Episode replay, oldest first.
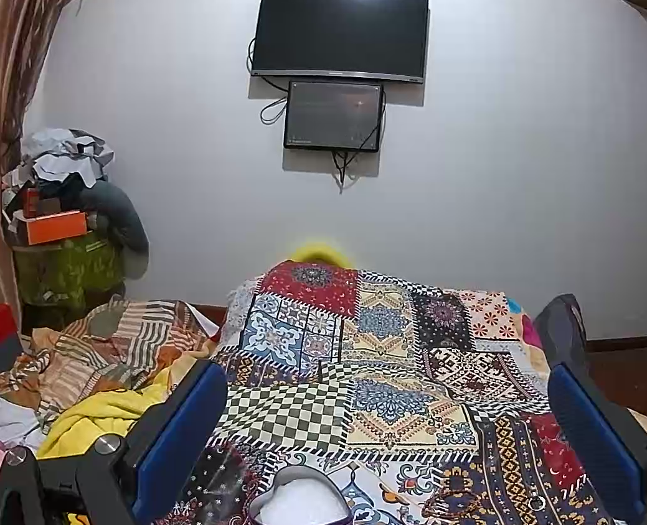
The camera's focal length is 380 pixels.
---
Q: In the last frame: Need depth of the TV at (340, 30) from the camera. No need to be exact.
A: approximately 4 feet
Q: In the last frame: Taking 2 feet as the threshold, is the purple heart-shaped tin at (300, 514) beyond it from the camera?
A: nope
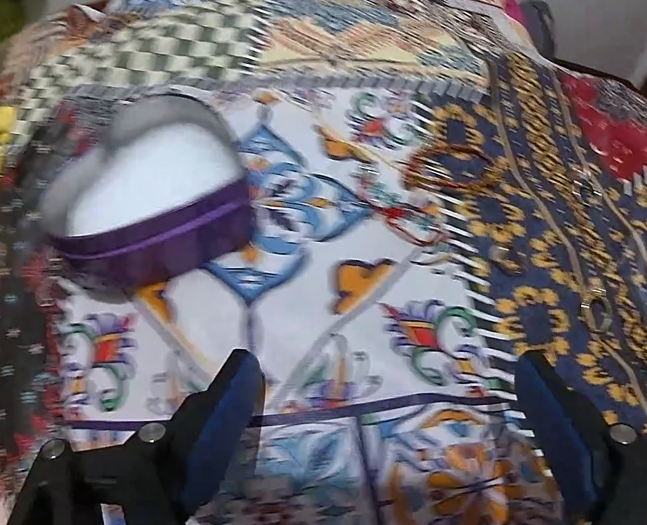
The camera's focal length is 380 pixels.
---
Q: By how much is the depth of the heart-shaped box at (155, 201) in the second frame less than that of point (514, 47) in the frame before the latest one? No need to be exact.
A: 4 feet
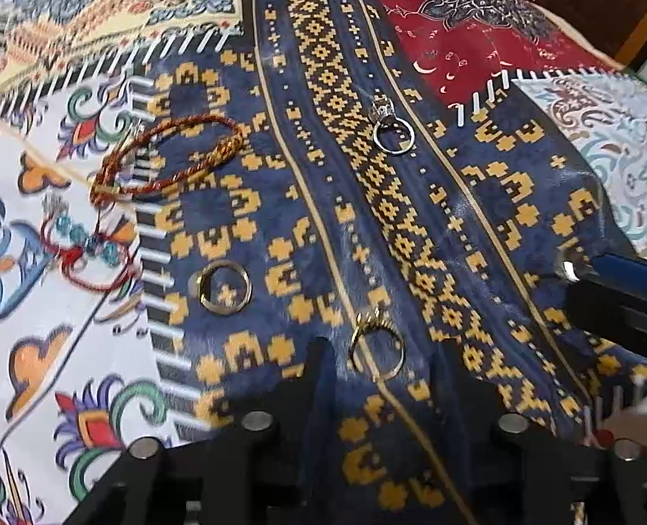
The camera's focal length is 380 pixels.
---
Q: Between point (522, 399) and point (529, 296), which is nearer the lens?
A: point (522, 399)
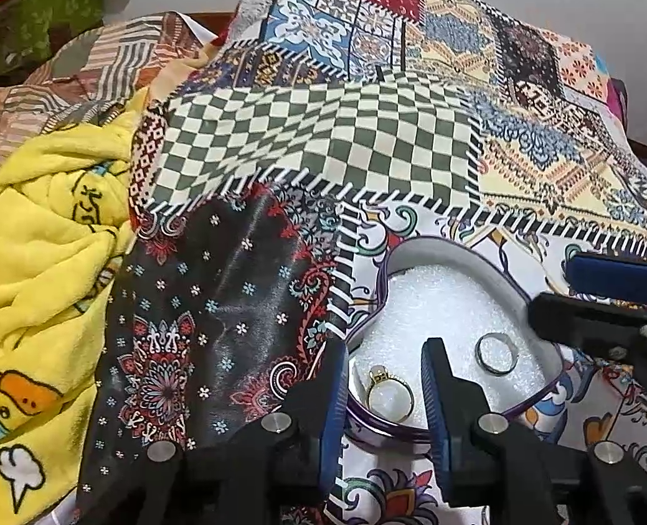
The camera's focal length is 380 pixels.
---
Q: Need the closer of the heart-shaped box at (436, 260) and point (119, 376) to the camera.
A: the heart-shaped box at (436, 260)
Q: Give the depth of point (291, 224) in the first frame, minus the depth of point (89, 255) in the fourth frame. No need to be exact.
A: 5 feet
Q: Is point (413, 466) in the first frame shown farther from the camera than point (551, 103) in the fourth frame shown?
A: nope
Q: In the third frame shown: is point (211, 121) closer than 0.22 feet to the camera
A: nope
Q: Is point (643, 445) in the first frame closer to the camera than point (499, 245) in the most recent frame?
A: yep
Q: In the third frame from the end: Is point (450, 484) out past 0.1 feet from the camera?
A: yep
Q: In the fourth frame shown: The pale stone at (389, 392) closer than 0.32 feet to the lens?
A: nope
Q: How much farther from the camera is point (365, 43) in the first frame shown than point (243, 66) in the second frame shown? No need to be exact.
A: 4 feet
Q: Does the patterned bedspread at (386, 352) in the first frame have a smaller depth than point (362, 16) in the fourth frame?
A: nope
